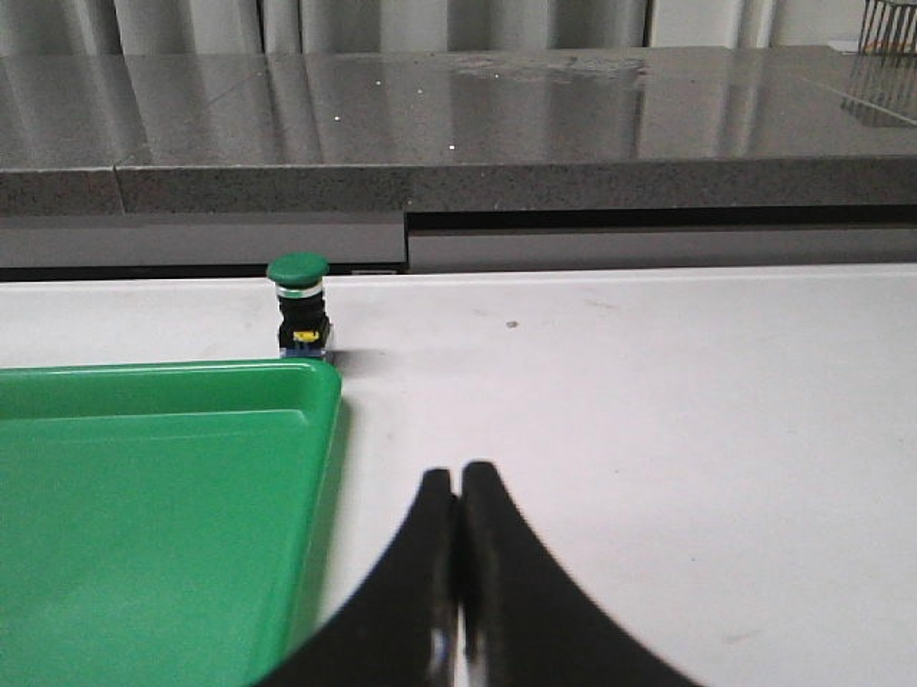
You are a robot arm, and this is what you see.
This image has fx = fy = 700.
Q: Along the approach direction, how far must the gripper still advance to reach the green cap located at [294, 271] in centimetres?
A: 32
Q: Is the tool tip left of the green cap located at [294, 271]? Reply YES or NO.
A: NO.
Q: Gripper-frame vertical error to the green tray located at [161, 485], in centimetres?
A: down 14
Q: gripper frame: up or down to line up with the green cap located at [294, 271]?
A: down
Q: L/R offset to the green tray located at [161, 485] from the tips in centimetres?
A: left 16
